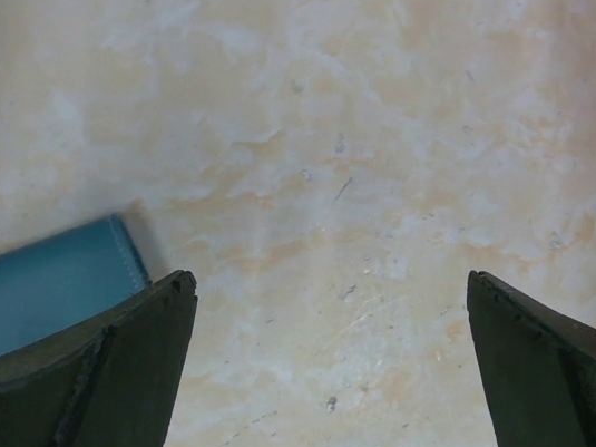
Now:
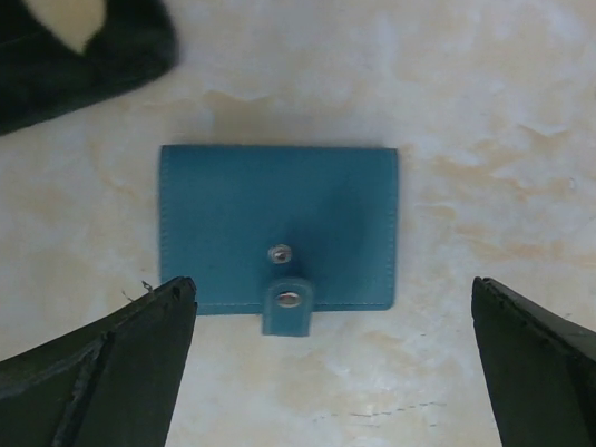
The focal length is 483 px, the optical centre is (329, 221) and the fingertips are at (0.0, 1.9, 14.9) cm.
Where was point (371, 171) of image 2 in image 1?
[98, 243]
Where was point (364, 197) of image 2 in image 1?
[101, 270]
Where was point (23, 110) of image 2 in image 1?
out of view
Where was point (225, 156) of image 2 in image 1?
out of view
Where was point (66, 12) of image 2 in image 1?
out of view
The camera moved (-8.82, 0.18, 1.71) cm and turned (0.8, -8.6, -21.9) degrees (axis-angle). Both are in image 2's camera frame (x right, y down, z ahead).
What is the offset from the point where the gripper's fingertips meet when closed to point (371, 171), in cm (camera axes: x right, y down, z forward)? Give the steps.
In image 1: (98, 243)
Lens distortion: small
Corrected for the turn = (98, 243) rotated by (-0.8, 8.6, 21.9) degrees = (187, 179)
Shift in x = 187 - 371 = -184 px
Pixels from centre = 187 - 329 = -142 px
Depth = (focal length * move right - pixels from centre * move ahead) / shift = (483 * (-8.82) - (-142) * 1.71) / (-184) = (-4260.06 - (-242.82)) / (-184) = -4017.24 / (-184) = 21.8 cm
Right of the camera = (x - centre x) * depth / focal length = (371 - 329) * 21.8 / 483 = 1.9 cm
Down from the camera = (y - centre y) * depth / focal length = (171 - 221) * 21.8 / 483 = -2.3 cm
From the fingertips = (right, down, depth) - fingertips = (1.9, -2.3, 21.8) - (0.0, 1.9, 14.9) = (1.9, -4.2, 6.9) cm
Would the fingertips close on that exact spot? no
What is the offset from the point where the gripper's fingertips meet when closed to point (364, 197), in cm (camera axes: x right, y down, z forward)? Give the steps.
In image 1: (101, 270)
Lens distortion: small
Corrected for the turn = (101, 270) rotated by (-0.8, 8.6, 21.9) degrees = (180, 203)
Shift in x = 180 - 364 = -184 px
Pixels from centre = 180 - 329 = -149 px
Depth = (focal length * move right - pixels from centre * move ahead) / shift = (483 * (-8.82) - (-149) * 1.71) / (-184) = (-4260.06 - (-254.79)) / (-184) = -4005.27 / (-184) = 21.8 cm
Right of the camera = (x - centre x) * depth / focal length = (364 - 329) * 21.8 / 483 = 1.6 cm
Down from the camera = (y - centre y) * depth / focal length = (197 - 221) * 21.8 / 483 = -1.1 cm
From the fingertips = (right, down, depth) - fingertips = (1.6, -1.1, 21.8) - (0.0, 1.9, 14.9) = (1.6, -3.0, 6.9) cm
Would the fingertips close on that exact spot? no
